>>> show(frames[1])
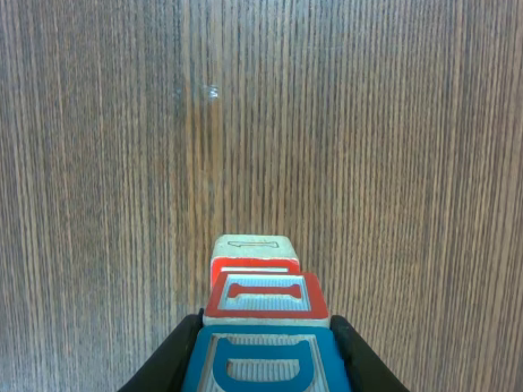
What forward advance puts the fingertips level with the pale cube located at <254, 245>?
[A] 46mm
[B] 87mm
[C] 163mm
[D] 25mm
A

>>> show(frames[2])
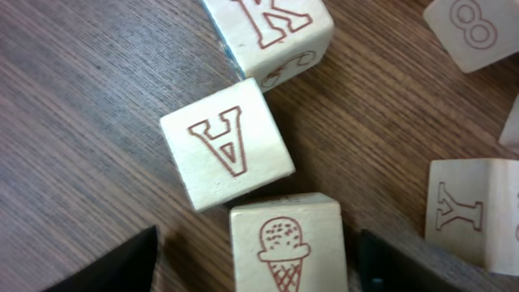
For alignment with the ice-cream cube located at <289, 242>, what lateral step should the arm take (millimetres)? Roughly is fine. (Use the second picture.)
right by 9mm

